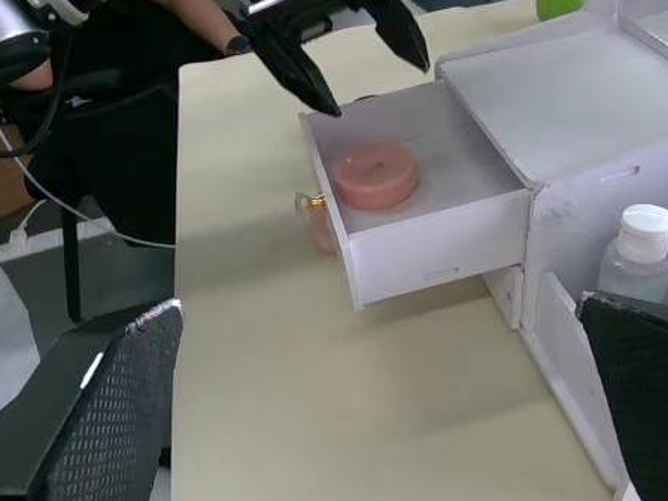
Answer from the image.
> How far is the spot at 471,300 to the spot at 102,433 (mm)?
roughly 350 mm
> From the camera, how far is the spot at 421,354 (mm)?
roughly 366 mm
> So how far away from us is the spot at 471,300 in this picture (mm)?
roughly 394 mm
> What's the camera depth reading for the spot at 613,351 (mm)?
roughly 93 mm
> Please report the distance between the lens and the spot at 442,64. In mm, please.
roughly 400 mm
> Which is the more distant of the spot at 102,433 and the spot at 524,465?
the spot at 524,465
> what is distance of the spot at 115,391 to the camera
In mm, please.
roughly 70 mm
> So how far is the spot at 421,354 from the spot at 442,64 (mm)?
roughly 194 mm
